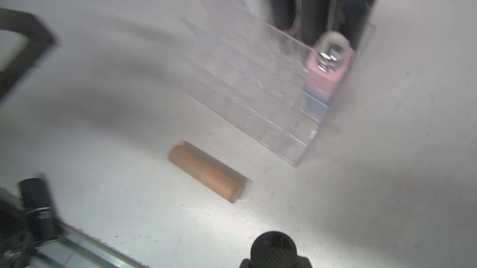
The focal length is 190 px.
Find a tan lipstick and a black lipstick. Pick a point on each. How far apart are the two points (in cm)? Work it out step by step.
Tan lipstick: at (207, 172), depth ≈ 19.6 cm
Black lipstick: at (273, 253), depth ≈ 8.4 cm
Gap across the image ≈ 6.6 cm
Depth gap = 19.6 - 8.4 = 11.2 cm
Distance = √(gap across the image² + depth gap²) = √(6.6² + 11.2²) = 13.0 cm
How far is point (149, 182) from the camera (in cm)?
22.3
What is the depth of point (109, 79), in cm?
24.5
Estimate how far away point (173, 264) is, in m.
0.211
